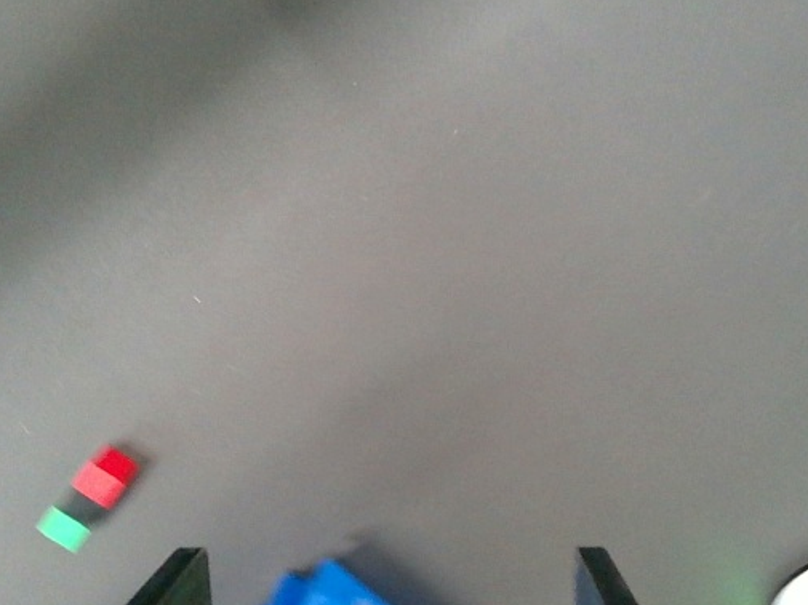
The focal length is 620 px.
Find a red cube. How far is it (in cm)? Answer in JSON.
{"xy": [104, 477], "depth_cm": 59.1}
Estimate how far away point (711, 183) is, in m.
0.518
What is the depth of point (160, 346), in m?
0.566
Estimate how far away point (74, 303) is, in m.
0.550
